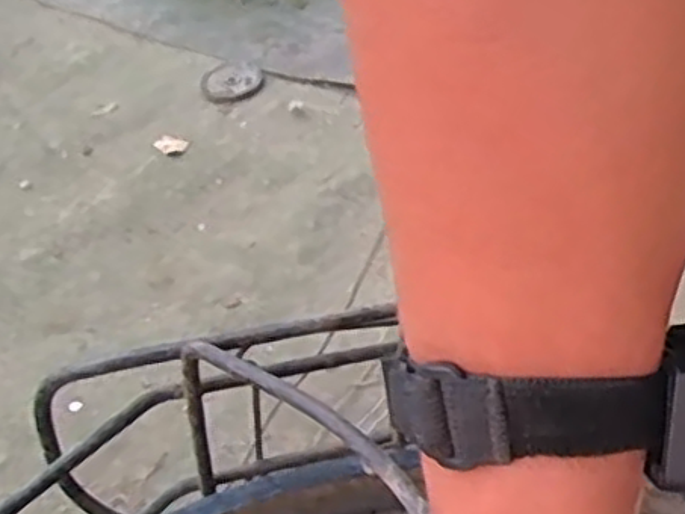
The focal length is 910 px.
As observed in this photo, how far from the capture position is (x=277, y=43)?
0.891 metres

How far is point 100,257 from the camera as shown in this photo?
69.7 centimetres

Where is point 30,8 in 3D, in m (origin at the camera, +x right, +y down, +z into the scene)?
(-0.345, -0.278, 1.031)

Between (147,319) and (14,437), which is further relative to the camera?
(147,319)

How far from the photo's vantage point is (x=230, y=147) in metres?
0.792

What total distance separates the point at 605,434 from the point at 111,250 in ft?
1.771

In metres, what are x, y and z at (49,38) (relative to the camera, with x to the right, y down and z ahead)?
(-0.307, -0.231, 0.974)

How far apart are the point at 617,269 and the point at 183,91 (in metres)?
0.704

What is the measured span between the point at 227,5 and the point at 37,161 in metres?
0.292

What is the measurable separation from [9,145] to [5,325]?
0.229 m

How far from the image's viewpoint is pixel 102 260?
0.695 metres

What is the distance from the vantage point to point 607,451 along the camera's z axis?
222 millimetres

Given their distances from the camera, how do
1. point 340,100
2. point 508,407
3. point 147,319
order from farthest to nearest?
point 340,100 → point 147,319 → point 508,407

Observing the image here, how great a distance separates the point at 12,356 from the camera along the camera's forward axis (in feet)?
2.044

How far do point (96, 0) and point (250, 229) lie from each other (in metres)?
0.449

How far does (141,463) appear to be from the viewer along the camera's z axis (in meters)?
0.560

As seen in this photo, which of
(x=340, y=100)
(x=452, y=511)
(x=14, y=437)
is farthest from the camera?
(x=340, y=100)

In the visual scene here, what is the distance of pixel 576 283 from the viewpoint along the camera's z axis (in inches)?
8.04

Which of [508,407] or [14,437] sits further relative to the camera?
[14,437]

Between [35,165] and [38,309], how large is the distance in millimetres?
180

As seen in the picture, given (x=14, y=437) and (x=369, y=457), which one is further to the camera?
(x=14, y=437)

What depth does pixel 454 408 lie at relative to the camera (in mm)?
221

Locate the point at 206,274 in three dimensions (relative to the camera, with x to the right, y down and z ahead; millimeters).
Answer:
(-99, 12, 679)
